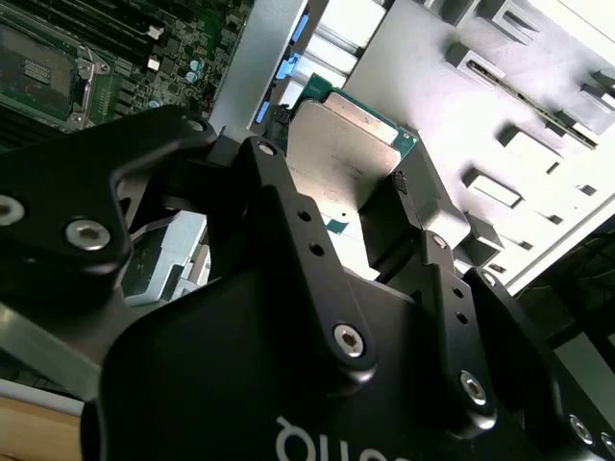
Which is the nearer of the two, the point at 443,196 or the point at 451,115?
the point at 443,196

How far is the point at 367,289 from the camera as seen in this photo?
0.309 ft

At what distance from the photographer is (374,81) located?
310mm

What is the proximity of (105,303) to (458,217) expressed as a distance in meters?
0.20

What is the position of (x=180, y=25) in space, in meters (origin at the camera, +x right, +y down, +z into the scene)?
(-0.092, -0.149, 0.276)

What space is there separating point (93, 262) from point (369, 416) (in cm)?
5.3

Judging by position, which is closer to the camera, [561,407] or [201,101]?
[561,407]

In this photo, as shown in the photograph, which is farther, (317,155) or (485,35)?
(485,35)

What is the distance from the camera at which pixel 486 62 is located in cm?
28.1

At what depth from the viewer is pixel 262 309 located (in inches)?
2.95

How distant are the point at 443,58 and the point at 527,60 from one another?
0.07 meters

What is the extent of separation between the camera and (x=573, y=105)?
0.31 m

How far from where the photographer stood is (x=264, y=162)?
106mm

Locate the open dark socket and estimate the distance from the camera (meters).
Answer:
(38, 71), 0.298 meters

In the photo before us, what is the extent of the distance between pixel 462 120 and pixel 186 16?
0.770 feet

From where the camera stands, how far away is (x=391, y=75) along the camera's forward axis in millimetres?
306

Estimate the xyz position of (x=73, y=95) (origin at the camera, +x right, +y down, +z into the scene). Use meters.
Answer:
(-0.189, -0.109, 0.307)

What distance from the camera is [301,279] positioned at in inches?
2.89

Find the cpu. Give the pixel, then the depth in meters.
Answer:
(348, 154), 0.146 meters
